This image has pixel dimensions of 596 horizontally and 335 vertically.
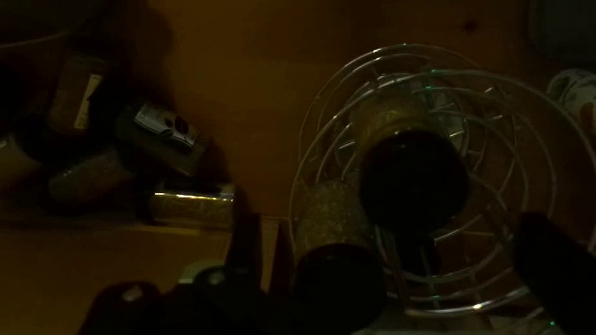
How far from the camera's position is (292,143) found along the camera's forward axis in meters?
0.439

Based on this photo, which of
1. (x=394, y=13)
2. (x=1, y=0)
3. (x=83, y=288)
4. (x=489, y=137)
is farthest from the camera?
(x=489, y=137)

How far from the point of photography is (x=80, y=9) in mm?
347

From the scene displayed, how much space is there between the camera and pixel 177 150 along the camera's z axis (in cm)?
40.5

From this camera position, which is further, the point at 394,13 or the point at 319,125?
the point at 319,125

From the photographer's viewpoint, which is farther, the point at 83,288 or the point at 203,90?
the point at 203,90

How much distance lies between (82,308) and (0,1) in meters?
0.213

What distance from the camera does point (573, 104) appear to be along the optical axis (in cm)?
35.9

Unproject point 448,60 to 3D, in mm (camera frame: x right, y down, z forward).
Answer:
(128, -92, 403)

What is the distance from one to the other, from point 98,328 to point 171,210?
34.6cm

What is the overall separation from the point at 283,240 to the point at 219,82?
163 millimetres

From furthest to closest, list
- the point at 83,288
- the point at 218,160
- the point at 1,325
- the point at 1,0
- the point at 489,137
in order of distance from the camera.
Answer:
the point at 218,160
the point at 489,137
the point at 83,288
the point at 1,325
the point at 1,0

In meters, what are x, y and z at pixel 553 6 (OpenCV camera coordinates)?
(0.203, -0.128, 0.375)

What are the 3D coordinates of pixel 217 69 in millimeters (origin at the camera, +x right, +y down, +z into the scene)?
(-71, -86, 417)

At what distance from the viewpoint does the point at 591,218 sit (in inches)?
17.71

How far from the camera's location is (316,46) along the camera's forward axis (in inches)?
15.94

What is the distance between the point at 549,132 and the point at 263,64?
0.261 meters

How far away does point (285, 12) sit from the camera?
39.6cm

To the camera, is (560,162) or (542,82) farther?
(560,162)

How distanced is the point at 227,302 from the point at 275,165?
0.344m

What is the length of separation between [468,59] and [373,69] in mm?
80

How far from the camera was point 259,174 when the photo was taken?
1.485ft

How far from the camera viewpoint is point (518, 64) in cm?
40.1
